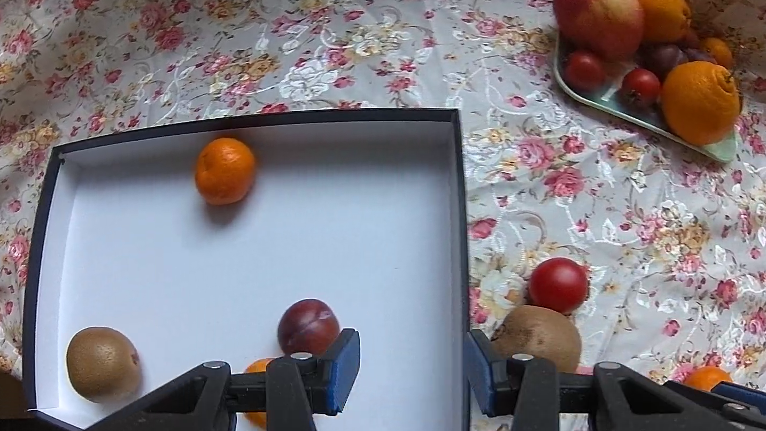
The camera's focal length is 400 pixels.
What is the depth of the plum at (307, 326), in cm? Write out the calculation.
True size ≈ 3.4 cm
Edge pixels: (278, 326), (340, 326)
Size in the image = 340 − 278 = 62 px
Depth = focal length × true size / size in the image = 400 × 3.4 / 62 = 21.9 cm
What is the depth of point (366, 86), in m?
0.275
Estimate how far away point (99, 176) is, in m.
0.249
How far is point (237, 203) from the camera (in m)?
0.245
